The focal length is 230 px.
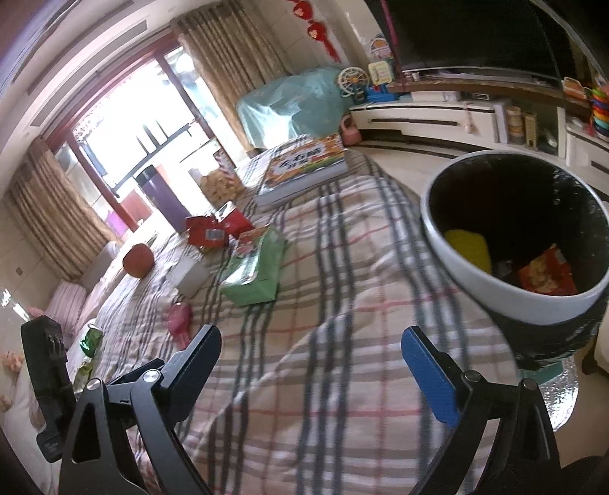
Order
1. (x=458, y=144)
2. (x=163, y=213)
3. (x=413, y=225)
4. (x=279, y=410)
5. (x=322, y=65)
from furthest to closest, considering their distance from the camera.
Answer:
1. (x=322, y=65)
2. (x=458, y=144)
3. (x=163, y=213)
4. (x=413, y=225)
5. (x=279, y=410)

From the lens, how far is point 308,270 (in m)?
0.23

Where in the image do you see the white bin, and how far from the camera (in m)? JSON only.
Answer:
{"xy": [506, 300], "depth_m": 0.103}

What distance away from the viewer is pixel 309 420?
13.3 cm

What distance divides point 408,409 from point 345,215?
0.655ft

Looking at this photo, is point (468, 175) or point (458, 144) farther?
point (458, 144)

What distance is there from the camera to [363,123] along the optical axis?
158.5 centimetres

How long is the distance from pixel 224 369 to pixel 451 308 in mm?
200

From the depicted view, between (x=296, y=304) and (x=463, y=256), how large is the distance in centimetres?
17.7

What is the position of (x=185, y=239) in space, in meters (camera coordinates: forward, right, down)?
(0.495, -0.293, -0.052)

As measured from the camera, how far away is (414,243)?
0.555 feet

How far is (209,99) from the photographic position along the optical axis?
197.9cm

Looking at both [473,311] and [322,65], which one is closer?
[473,311]

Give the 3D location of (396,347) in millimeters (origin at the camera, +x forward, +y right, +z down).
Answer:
(140, 57, 56)

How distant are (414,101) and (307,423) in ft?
5.31

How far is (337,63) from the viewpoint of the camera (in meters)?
1.53

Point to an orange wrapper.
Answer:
(544, 276)

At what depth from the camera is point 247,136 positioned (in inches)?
86.06

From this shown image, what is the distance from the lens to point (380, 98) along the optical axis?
52.56 inches
